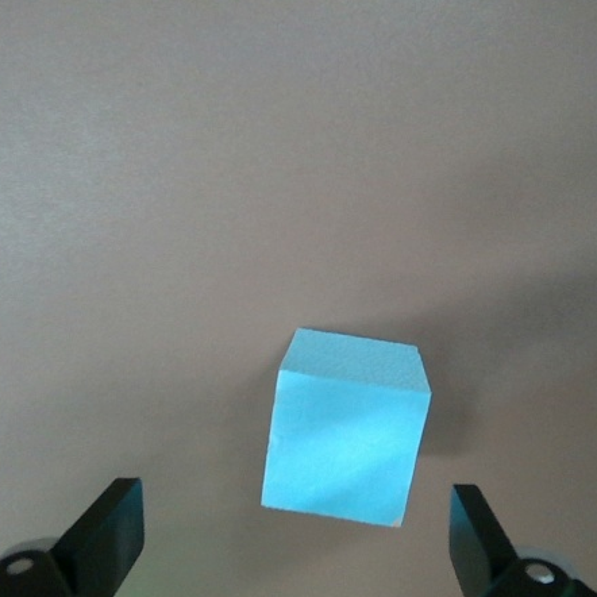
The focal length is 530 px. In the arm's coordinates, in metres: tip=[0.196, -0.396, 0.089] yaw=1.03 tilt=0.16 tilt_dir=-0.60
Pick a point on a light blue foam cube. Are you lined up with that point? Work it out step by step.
Light blue foam cube: pixel (350, 393)
Going straight down, the gripper lands at: (304, 445)
Error right in the picture ≈ 0.018 m
Error up in the picture ≈ 0.022 m
Picture right, in the arm's axes = (cos(yaw), sin(yaw)) = (cos(1.03), sin(1.03)) = (0.515, 0.857)
Picture up, in the arm's axes = (-sin(yaw), cos(yaw)) = (-0.857, 0.515)
Move = error right × picture right + error up × picture up = 0.018 × (0.515, 0.857) + 0.022 × (-0.857, 0.515) = (-0.010, 0.027) m
Target = tip + move = (0.196, -0.396) + (-0.010, 0.027) = (0.186, -0.369) m
Distance to move = √((-0.010)² + 0.027²) = 0.029 m
Lined up (within 0.02 m)? 0.029 ≥ 0.02, so no
